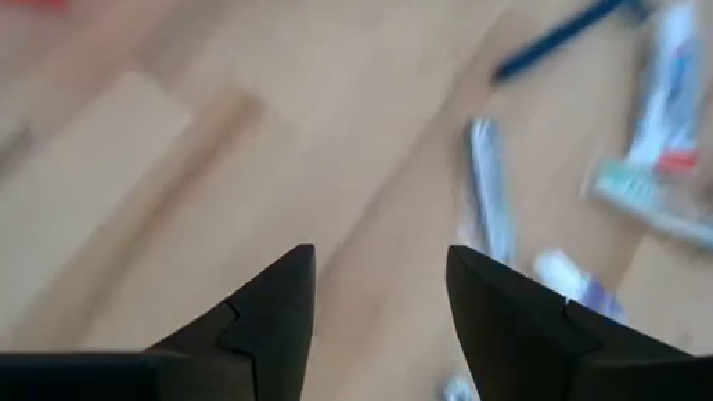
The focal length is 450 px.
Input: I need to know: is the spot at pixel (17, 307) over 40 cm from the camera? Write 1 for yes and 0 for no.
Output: 0
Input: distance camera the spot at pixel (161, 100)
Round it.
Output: 21 cm
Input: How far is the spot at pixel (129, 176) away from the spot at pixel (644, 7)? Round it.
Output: 31 cm
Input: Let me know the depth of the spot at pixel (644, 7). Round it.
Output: 28 cm
